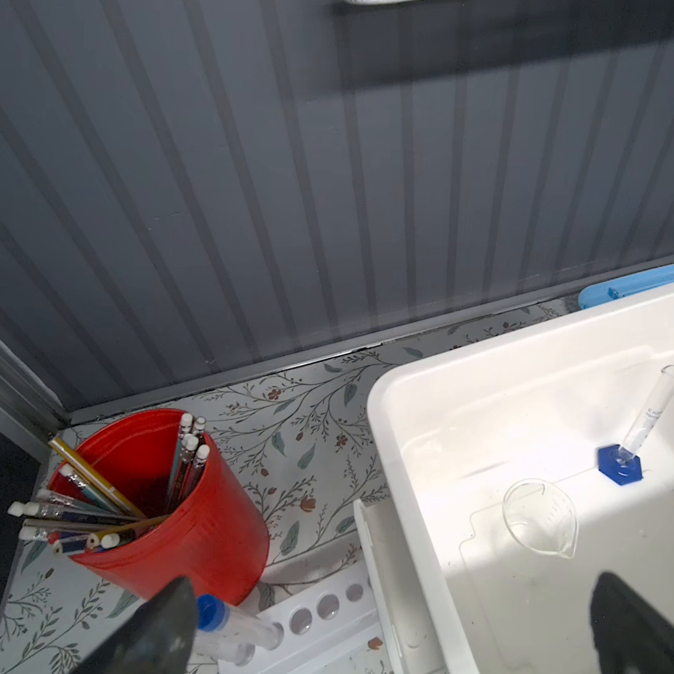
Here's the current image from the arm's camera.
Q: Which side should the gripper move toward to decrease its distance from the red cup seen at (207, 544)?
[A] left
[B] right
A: A
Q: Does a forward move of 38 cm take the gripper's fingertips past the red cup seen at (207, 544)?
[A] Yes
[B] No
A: A
